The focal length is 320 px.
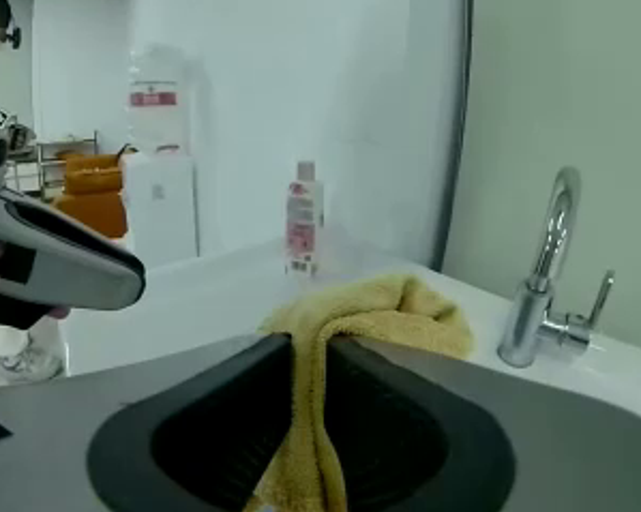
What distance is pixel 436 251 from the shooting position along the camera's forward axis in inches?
26.82

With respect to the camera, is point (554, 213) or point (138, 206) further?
point (138, 206)

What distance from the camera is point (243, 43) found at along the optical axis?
790mm

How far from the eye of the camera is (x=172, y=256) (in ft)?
4.65

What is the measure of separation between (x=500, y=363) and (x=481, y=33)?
54.2cm

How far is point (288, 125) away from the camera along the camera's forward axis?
71.9cm

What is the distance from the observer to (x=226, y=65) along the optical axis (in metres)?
0.90

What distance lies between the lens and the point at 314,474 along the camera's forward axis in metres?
0.12

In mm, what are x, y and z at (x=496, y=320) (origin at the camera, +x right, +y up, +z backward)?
(247, -98, -439)

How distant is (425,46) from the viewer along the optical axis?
0.45 meters

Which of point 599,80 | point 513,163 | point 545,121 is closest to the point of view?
point 599,80

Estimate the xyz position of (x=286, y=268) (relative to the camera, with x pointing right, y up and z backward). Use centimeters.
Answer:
(-6.3, -2.5, -60.6)

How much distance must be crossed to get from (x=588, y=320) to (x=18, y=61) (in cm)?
465.2

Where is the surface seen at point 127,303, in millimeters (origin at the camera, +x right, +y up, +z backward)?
(-107, -30, -168)

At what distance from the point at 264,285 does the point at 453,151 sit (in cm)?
43.9

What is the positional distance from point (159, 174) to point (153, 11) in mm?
1214

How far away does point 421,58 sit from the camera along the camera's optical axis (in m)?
0.45

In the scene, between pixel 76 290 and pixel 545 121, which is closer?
pixel 76 290

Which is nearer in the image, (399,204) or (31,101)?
(399,204)

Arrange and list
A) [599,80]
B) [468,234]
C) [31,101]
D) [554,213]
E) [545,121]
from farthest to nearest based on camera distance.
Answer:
[31,101] → [468,234] → [545,121] → [599,80] → [554,213]

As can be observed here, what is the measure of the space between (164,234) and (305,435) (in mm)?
1419

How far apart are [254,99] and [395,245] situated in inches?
22.53

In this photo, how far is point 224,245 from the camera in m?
1.20
